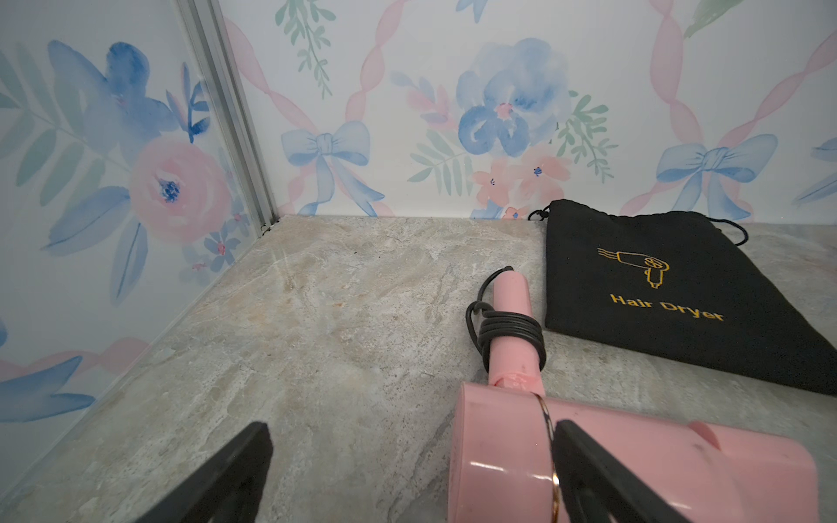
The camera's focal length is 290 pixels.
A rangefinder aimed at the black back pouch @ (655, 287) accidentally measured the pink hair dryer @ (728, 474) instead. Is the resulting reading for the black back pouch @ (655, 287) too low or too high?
Too low
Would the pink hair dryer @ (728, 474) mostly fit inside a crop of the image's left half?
No
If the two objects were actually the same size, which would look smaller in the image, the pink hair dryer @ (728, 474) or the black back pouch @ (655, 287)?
The black back pouch
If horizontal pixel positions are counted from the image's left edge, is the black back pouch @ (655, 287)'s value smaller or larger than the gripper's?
Larger
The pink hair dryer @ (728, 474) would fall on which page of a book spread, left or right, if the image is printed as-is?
Right
